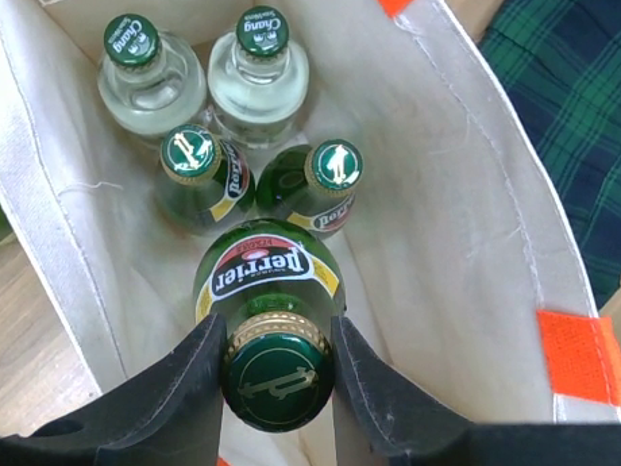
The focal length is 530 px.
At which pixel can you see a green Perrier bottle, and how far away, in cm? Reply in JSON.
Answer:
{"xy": [269, 282], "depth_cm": 17.6}

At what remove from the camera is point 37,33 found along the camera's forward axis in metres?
0.227

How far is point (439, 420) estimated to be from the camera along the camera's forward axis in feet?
0.237

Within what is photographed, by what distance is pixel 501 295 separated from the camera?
0.836 feet

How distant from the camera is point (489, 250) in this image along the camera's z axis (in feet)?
0.839

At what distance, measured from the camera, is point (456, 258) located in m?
0.288

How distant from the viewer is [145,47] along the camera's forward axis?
26.7 centimetres

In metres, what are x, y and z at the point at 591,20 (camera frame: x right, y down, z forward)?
(0.234, -0.176, 0.448)

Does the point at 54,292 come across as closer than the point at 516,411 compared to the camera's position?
Yes

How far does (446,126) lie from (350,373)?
0.171m

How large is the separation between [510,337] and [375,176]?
0.150 m

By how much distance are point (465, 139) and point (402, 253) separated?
0.138 m

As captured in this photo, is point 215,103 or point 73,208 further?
point 215,103

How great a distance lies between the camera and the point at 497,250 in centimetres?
25.0

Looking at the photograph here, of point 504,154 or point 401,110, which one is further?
point 401,110

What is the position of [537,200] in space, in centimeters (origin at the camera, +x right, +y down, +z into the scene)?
(9.0, -1.3, 21.1)

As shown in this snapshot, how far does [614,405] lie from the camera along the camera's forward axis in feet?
0.692

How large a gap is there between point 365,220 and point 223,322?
275 mm
